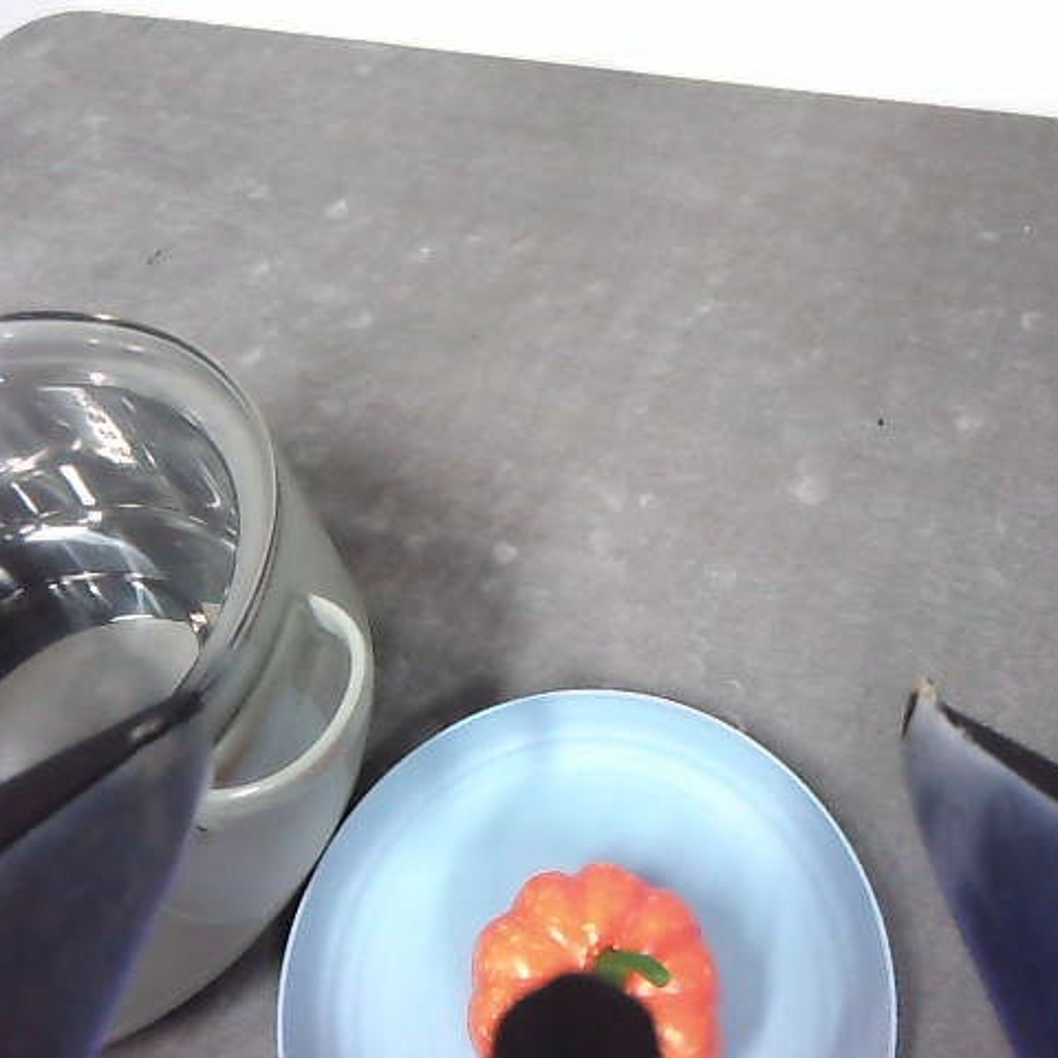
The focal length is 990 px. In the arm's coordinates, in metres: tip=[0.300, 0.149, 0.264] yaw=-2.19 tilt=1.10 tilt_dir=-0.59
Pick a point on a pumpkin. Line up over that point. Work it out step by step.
Pumpkin: pixel (552, 929)
Going straight down, the gripper lands: below the image
Gap right in the image ≈ -0.014 m
Gap up in the image ≈ 0.040 m
Image right, in the arm's axes = (cos(yaw), sin(yaw)) = (cos(-2.19), sin(-2.19)) = (-0.580, -0.814)
Image up, in the arm's axes = (-sin(yaw), cos(yaw)) = (0.814, -0.580)
Move = gap right · image right + gap up · image up = -0.014 · (-0.580, -0.814) + 0.040 · (0.814, -0.580) = (0.041, -0.012) m
New position = tip + move = (0.300, 0.149) + (0.041, -0.012) = (0.341, 0.137) m
Distance to move = √(0.041² + (-0.012)²) = 0.043 m
Lined up before the move (within 0.02 m)? 0.043 ≥ 0.02, so no
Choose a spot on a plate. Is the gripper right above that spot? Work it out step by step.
Plate: pixel (497, 816)
Going straight down, the gripper lands: below the image
Gap right in the image ≈ -0.039 m
Gap up in the image ≈ 0.103 m
Image right, in the arm's axes = (cos(yaw), sin(yaw)) = (cos(-2.19), sin(-2.19)) = (-0.580, -0.814)
Image up, in the arm's axes = (-sin(yaw), cos(yaw)) = (0.814, -0.580)
Move = gap right · image right + gap up · image up = -0.039 · (-0.580, -0.814) + 0.103 · (0.814, -0.580) = (0.106, -0.028) m
New position = tip + move = (0.300, 0.149) + (0.106, -0.028) = (0.406, 0.121) m
Distance to move = √(0.106² + (-0.028)²) = 0.110 m
Lined up (within 0.02 m)? 0.110 ≥ 0.02, so no
